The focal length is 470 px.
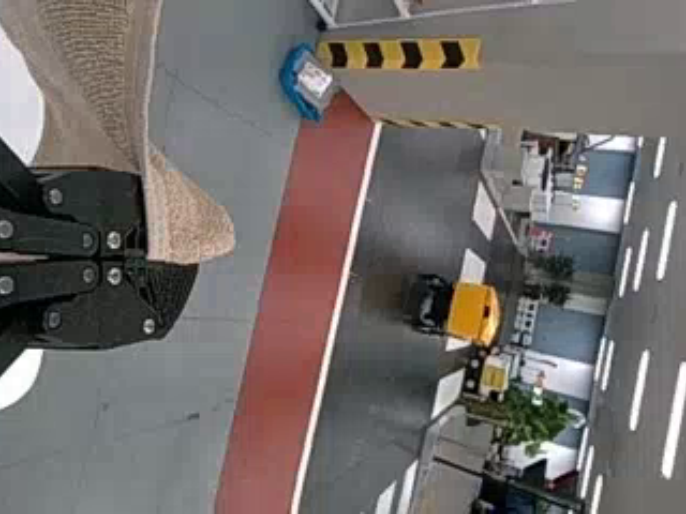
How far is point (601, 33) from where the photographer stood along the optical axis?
175.0cm

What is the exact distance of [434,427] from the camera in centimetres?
625.7

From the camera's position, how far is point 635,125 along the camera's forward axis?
2.218 metres

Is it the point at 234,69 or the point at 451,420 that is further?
the point at 451,420

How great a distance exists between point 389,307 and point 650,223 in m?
7.774

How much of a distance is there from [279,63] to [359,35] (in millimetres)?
425

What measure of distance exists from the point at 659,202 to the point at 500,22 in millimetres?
8493

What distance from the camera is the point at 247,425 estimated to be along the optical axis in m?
2.338

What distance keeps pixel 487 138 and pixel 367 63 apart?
473.3 centimetres

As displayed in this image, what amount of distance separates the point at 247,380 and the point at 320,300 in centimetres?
71.3

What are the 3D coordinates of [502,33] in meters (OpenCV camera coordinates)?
(0.672, -0.944, 1.929)

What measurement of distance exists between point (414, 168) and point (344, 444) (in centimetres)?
230.0

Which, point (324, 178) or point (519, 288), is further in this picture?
point (519, 288)

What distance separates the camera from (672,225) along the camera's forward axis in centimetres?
713.2

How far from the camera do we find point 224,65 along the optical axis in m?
1.762

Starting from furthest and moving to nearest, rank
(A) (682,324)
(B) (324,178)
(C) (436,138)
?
(A) (682,324) > (C) (436,138) > (B) (324,178)

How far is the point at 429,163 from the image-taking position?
427.4 cm

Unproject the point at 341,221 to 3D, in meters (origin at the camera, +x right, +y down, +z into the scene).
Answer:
(-0.005, -0.219, 2.879)

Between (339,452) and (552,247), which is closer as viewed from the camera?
(339,452)

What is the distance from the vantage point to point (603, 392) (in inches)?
415.89

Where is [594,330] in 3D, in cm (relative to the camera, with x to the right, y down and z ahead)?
(690.9, 202.5, 1256.8)

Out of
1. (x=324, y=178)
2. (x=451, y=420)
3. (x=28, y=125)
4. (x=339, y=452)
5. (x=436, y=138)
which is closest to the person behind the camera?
(x=28, y=125)

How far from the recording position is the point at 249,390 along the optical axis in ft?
7.583
